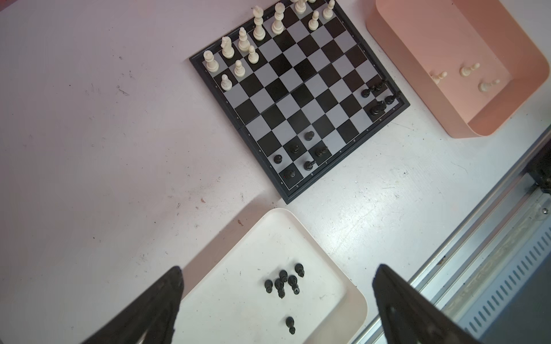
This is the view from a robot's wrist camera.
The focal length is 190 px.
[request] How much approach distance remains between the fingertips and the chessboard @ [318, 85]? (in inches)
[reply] 10.2 in
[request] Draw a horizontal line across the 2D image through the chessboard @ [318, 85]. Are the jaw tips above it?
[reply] No
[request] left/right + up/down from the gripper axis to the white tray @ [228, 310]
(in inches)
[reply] Left 2.6 in, down 8.0 in
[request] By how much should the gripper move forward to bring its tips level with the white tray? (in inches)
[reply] 4.0 in
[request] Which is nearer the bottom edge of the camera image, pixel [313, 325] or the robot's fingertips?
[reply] Pixel [313, 325]
